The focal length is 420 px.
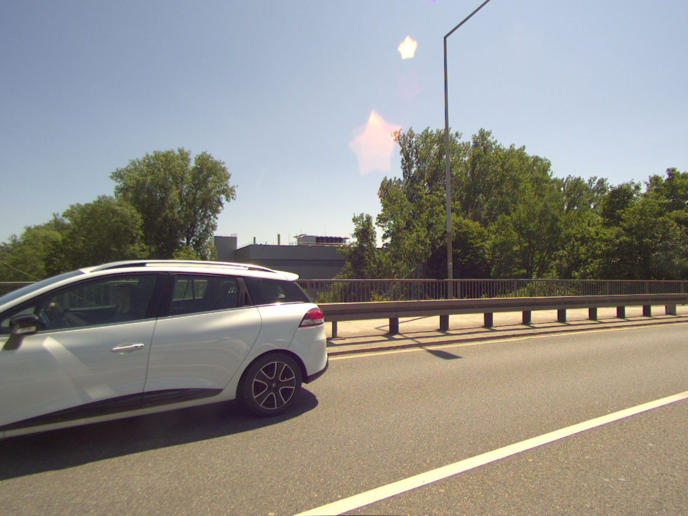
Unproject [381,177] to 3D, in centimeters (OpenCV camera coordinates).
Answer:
(681, -1376, 7538)

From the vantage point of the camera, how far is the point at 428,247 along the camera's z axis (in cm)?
4606

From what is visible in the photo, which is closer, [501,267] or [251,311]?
[251,311]

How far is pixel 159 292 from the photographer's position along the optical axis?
4071mm

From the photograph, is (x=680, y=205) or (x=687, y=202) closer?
(x=680, y=205)

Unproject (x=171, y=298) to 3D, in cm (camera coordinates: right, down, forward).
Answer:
(-166, 38, 416)

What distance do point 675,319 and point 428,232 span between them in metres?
33.2

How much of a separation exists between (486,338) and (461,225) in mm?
41022

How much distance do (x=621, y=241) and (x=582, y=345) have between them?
2484 cm

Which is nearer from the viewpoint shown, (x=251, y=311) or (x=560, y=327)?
(x=251, y=311)

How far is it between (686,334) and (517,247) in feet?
120

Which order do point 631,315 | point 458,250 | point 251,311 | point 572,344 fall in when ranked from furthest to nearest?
1. point 458,250
2. point 631,315
3. point 572,344
4. point 251,311

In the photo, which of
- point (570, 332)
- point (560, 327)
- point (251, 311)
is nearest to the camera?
point (251, 311)

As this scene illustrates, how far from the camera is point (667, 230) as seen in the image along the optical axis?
26898 mm

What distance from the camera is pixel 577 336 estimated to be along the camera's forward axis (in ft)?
28.3

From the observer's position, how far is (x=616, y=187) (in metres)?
31.2

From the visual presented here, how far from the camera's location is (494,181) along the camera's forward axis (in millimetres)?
69430

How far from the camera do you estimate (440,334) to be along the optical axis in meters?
8.24

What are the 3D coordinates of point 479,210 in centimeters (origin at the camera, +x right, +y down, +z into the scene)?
(2354, -800, 7250)

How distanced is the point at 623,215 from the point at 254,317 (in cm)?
3206

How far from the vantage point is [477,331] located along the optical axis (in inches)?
339

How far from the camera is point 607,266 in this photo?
27381mm

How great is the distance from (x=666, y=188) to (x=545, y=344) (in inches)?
1239
